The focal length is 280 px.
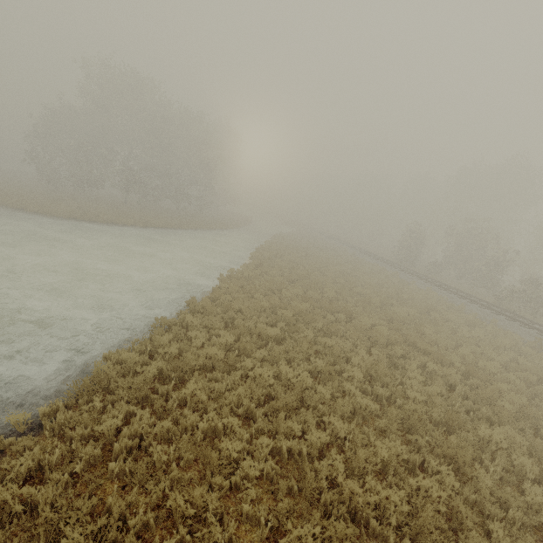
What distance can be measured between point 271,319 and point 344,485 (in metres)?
6.95

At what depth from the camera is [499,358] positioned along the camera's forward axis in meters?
12.2

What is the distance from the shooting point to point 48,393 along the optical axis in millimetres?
6229

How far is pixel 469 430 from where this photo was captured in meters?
7.18

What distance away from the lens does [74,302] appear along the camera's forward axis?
10.9 m

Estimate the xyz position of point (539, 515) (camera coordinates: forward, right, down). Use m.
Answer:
(5.24, 5.10, 4.65)

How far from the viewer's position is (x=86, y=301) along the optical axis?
11.2 meters

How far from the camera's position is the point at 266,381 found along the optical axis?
7.26m

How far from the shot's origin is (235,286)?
45.8 ft

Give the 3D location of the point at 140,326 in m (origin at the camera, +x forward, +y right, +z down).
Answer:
(9.72, -4.51, 1.92)

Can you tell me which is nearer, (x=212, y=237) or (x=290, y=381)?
(x=290, y=381)

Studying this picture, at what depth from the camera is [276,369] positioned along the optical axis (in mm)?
8036

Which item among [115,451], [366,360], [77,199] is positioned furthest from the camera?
[77,199]

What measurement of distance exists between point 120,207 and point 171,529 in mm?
34894

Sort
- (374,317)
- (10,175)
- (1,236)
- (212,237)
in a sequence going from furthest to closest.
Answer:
(10,175), (212,237), (1,236), (374,317)

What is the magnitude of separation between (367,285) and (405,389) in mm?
12492

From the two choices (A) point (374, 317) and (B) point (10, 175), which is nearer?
(A) point (374, 317)

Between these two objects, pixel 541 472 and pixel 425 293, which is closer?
pixel 541 472

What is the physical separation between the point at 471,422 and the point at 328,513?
5.54 metres

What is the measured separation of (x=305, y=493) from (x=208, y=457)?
6.22 feet
